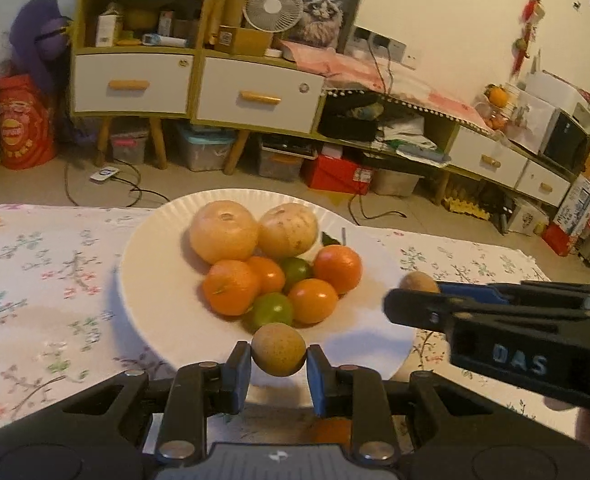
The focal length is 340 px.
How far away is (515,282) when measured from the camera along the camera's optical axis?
39.8cm

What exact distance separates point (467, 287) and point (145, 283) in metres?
0.194

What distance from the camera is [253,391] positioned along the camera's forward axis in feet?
0.505

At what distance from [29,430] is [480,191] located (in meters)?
1.790

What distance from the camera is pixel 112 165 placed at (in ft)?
3.309

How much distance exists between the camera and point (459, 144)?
117.7 cm

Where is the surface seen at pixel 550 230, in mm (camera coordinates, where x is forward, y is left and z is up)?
(1534, -1469, 95)

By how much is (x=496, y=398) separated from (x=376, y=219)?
0.928 metres

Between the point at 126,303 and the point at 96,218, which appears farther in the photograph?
the point at 96,218

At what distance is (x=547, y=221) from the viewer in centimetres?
134.5

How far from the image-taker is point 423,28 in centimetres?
113.6

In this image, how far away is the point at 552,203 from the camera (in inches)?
57.41

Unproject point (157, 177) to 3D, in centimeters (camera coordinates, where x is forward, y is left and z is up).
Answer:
(101.4, 43.6, 21.0)

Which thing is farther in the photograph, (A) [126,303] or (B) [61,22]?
(B) [61,22]

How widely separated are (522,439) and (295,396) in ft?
0.398

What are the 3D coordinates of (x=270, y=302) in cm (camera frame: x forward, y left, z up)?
(22.2, 1.7, -4.1)

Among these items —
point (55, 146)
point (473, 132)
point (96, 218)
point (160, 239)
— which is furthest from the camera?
point (473, 132)

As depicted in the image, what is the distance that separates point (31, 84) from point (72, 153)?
0.321m

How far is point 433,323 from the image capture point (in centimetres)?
13.9

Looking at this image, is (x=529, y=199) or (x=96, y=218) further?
(x=529, y=199)

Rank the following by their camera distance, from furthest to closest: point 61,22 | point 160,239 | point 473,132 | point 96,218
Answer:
1. point 473,132
2. point 61,22
3. point 96,218
4. point 160,239

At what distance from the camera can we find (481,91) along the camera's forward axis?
4.370ft

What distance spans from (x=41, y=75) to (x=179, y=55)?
48.2 centimetres
